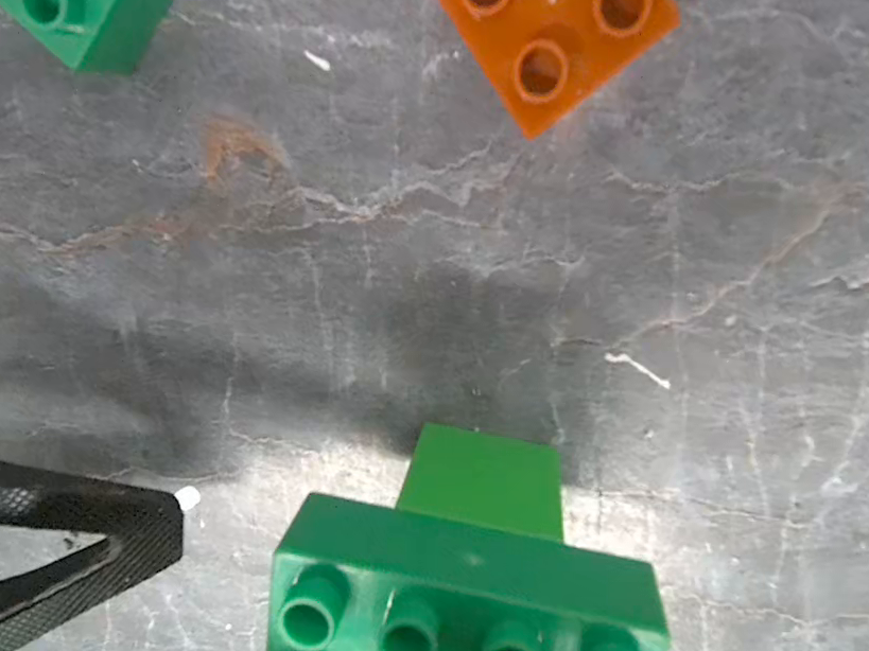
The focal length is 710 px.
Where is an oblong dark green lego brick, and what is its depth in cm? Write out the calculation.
Location: (454, 604)
Edge pixels: (268, 609), (668, 636)
Size in pixels = √((668 - 268)² + (636 - 609)²) = 401 px
Actual size ≈ 6.3 cm
Depth = focal length × actual size / size in pixels = 710 × 6.3 / 401 = 11.2 cm
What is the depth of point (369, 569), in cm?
11.3
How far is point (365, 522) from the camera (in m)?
0.123
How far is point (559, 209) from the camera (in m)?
0.149
